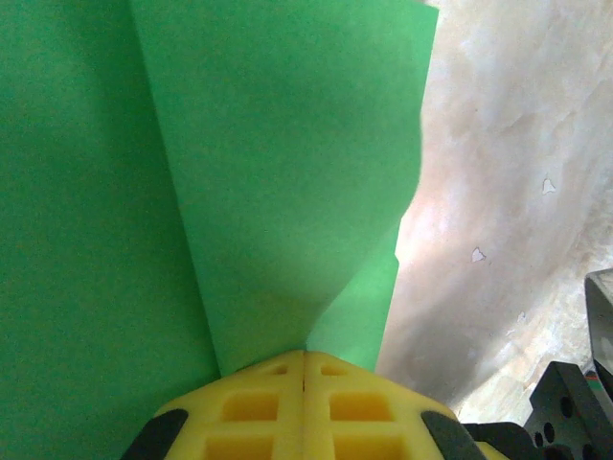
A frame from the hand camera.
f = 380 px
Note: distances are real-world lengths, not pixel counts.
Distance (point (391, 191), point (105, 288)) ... 6 centimetres
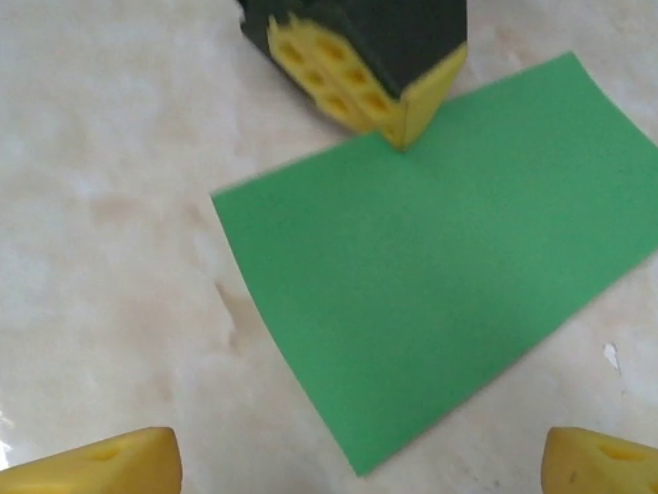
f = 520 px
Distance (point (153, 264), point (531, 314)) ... 14 centimetres
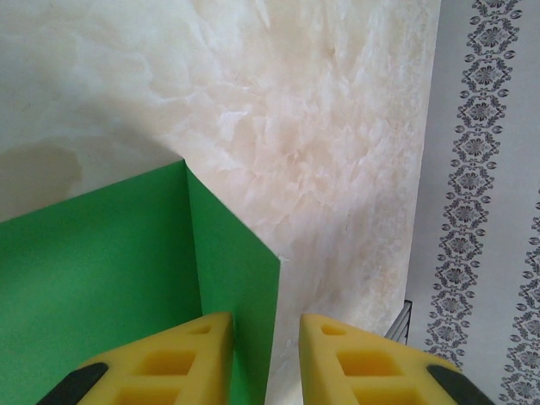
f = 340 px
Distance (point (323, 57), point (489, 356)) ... 64 centimetres
